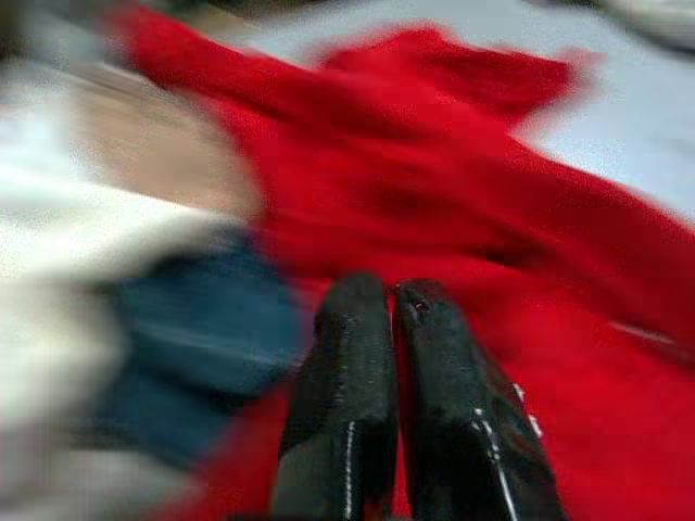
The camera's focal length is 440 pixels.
In this image, which is closer: pixel [475, 65] or pixel [402, 140]? Reply in plain English.
Answer: That would be pixel [402, 140].
In this image, which is closer: the dark blue garment near [196, 338] or pixel [465, 248]? Reply in plain English.
Answer: That would be the dark blue garment near [196, 338].
In this image, which is closer: pixel [213, 88] or pixel [430, 393]? Reply in plain English.
Answer: That would be pixel [430, 393].
In this image, which is closer: pixel [483, 241] or pixel [188, 91]? Reply in plain English.
Answer: That would be pixel [483, 241].
Measure how far pixel [483, 241] and pixel [402, 140] are from each other. Round it. Reply in plain English.
Answer: About 7 cm apart.
Let me check the distance from pixel [465, 248] to the dark blue garment near [196, 338]. Round it. Reply in plain English.
Answer: About 12 cm apart.
